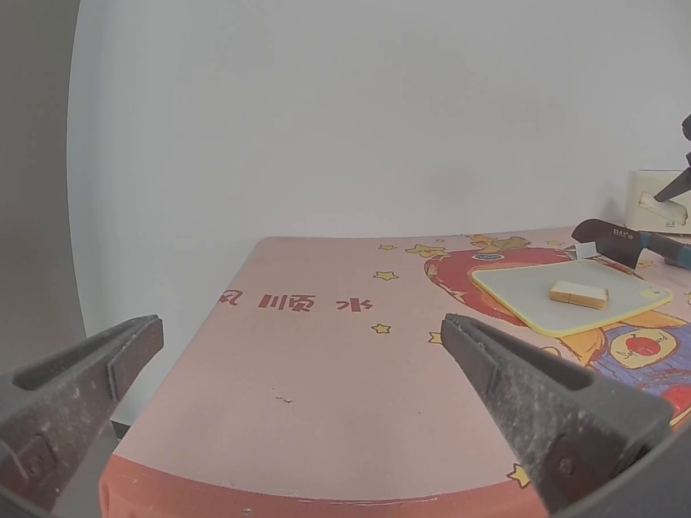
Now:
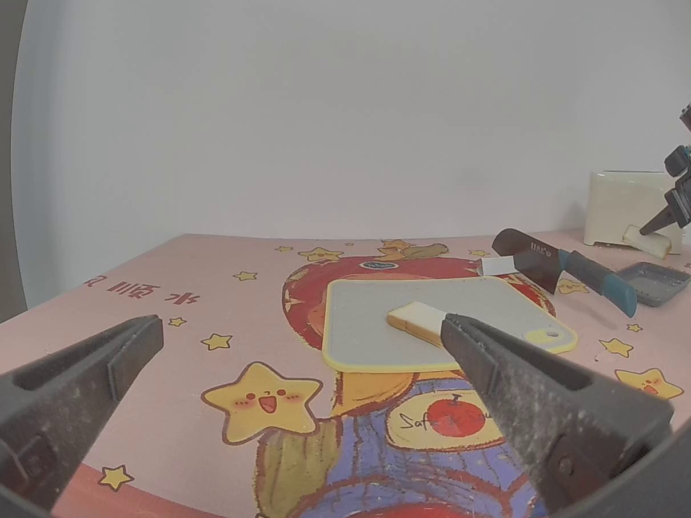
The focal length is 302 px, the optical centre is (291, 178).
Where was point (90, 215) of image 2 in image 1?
[151, 220]
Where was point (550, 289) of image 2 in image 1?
[631, 265]
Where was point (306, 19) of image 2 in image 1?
[390, 21]
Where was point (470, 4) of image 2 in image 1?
[529, 18]
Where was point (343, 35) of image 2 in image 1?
[426, 40]
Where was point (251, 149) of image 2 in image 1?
[342, 149]
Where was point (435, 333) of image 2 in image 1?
[594, 298]
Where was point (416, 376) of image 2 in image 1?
[602, 329]
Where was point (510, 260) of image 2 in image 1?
[593, 245]
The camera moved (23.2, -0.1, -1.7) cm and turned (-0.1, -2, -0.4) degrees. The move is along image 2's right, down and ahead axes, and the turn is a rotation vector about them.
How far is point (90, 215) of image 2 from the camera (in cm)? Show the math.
Match in image 1: (151, 220)
Lens distortion: too large to triangulate
Depth: about 73.8 cm
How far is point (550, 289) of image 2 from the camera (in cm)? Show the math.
Match in image 1: (631, 265)
Lens distortion: too large to triangulate
Depth: about 31.4 cm
